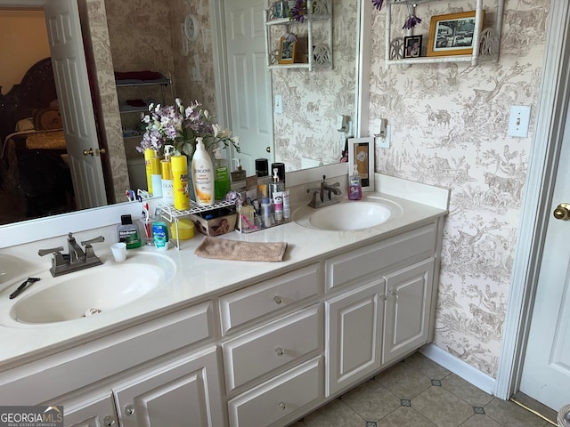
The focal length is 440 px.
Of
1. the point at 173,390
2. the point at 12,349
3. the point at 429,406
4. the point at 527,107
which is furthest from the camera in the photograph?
the point at 429,406

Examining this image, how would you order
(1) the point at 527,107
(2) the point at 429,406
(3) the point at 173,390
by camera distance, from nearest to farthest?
(3) the point at 173,390 < (1) the point at 527,107 < (2) the point at 429,406

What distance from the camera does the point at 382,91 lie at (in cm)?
220

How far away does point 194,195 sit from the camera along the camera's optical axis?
177 cm

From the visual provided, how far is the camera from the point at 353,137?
2295 millimetres

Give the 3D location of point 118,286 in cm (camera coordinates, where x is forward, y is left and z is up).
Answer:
(152, 57, -25)

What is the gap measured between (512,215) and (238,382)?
4.17ft

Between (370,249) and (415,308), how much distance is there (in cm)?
50

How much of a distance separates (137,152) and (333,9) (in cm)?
119

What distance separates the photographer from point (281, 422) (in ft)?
5.77

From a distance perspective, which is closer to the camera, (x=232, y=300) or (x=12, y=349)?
(x=12, y=349)

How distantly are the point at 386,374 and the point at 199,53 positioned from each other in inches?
68.0

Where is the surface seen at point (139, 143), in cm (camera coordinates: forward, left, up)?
(169, 55, 27)

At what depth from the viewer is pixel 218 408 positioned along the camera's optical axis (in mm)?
1518

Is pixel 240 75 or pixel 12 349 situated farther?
pixel 240 75

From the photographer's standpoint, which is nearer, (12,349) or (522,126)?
(12,349)

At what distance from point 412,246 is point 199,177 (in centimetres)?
99

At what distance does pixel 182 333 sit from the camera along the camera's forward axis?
1354mm

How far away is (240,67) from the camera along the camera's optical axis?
6.40ft

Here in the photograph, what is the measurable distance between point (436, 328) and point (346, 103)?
48.7 inches

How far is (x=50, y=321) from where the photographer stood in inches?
54.1

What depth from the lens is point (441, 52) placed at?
5.93 ft

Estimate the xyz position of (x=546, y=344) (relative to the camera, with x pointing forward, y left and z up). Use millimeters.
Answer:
(1916, -1131, -569)
